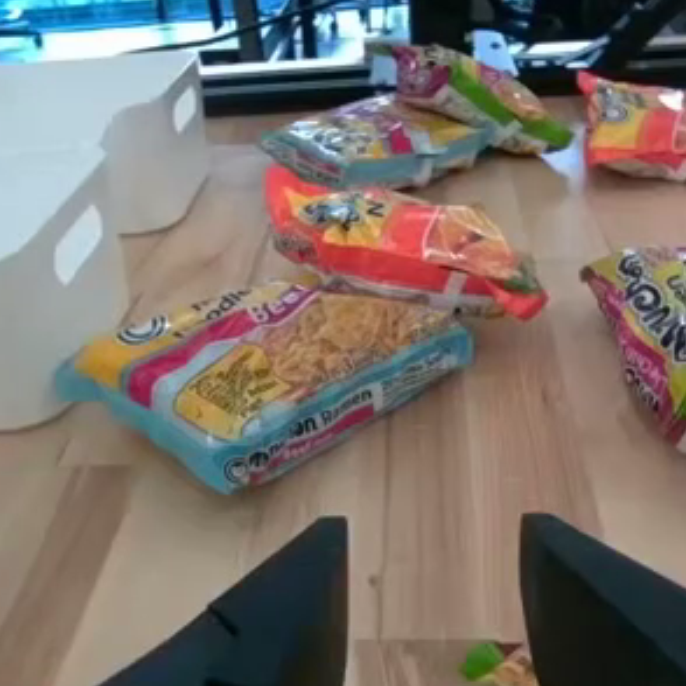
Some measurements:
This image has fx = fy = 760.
how long the orange-red noodle packet at column 393, row 246 in real life
(A) 0.27 meters
(B) 0.19 meters
(C) 0.13 meters
(D) 0.09 meters
Answer: (C)
